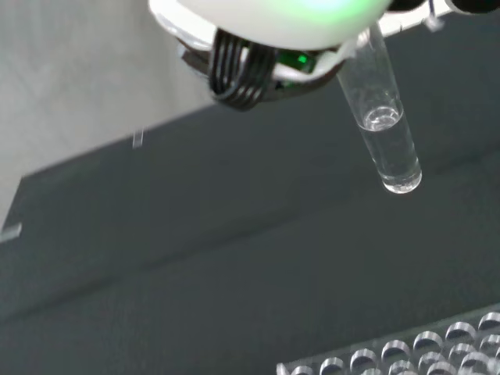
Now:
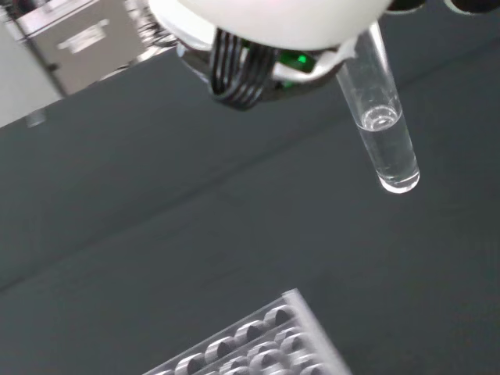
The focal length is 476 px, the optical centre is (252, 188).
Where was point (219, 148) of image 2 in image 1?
[477, 124]
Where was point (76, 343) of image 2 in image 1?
[340, 287]
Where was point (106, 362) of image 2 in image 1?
[371, 309]
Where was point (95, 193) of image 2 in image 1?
[343, 155]
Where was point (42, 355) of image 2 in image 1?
[307, 291]
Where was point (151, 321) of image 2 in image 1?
[415, 281]
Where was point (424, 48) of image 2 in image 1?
out of view
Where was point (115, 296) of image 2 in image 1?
[374, 252]
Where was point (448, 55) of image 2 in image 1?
out of view
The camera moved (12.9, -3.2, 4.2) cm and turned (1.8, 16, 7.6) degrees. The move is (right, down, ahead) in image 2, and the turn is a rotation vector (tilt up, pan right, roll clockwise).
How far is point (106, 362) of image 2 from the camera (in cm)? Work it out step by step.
Same point in image 1: (371, 309)
Lens distortion: small
Without the rotation = (371, 309) rotated by (-1.8, -16, -7.6) degrees = (252, 313)
Parallax in x = 252 - 106 = 146 px
Pixels from centre = 252 - 252 = 0 px
Depth = (focal length × move right - pixels from centre × move ahead) / parallax = (476 × 12.9 - 0 × 4.2) / 146 = (6140.4 - 0) / 146 = 6140.4 / 146 = 42.1 cm
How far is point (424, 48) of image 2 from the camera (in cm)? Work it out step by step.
Same point in image 1: out of view, so can't triangulate
Estimated depth ≈ 63.3 cm
